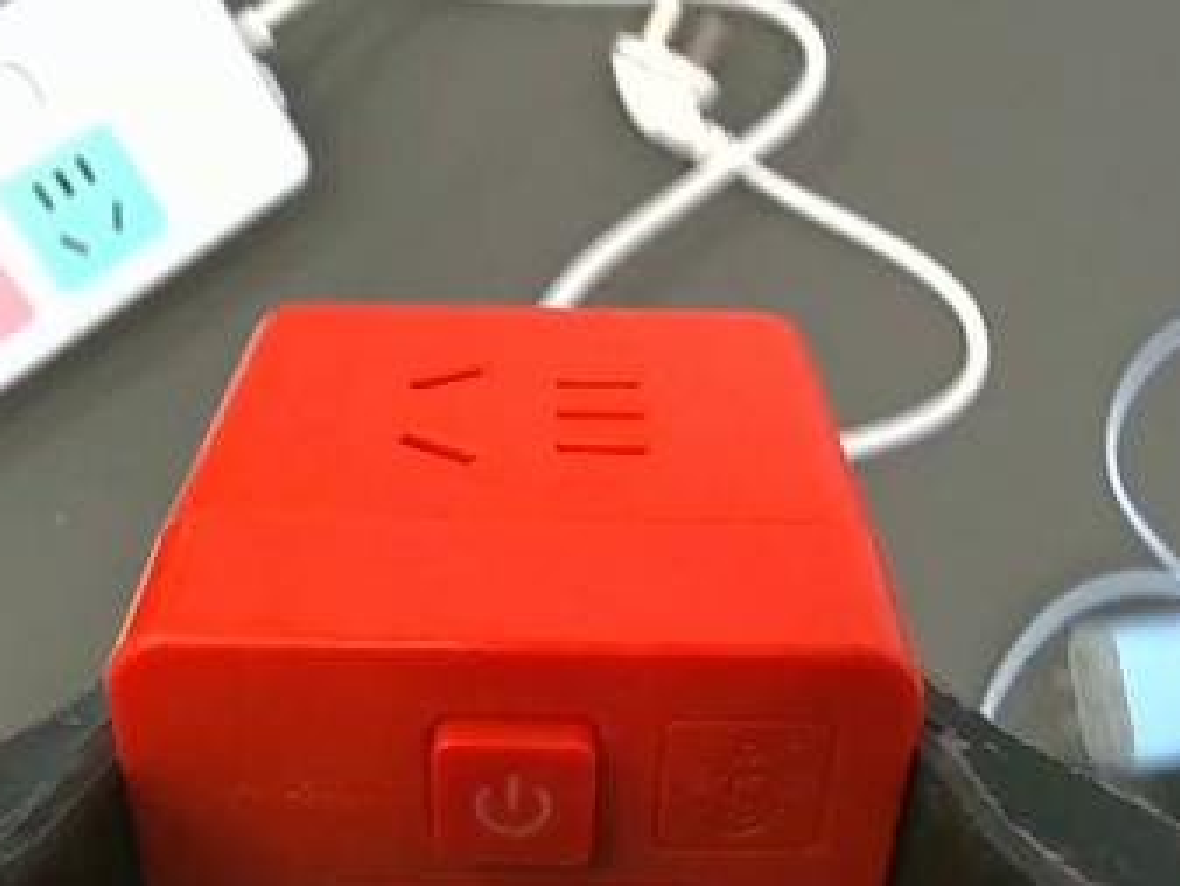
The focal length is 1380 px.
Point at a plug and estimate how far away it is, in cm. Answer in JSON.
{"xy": [667, 78], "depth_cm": 43.0}
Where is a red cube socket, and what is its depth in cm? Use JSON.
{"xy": [516, 674], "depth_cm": 9.7}
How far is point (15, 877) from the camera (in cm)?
8.1
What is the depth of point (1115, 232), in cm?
45.5
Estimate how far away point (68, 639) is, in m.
0.363
